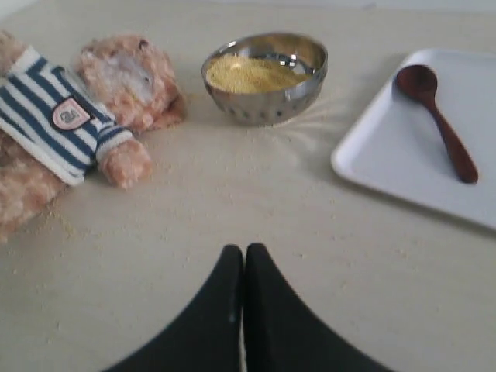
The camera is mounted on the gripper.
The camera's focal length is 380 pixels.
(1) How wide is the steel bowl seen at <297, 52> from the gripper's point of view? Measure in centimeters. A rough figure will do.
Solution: Around 13 cm, I'd say.
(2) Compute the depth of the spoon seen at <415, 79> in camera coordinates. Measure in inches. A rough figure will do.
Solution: The depth is 17 in.
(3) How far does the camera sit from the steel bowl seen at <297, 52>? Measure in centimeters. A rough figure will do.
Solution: Roughly 45 cm.
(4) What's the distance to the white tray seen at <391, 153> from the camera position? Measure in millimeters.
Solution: The camera is 373 mm from the white tray seen at <391, 153>.
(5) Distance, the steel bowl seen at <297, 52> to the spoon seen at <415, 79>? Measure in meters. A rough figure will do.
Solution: That's roughly 0.14 m.
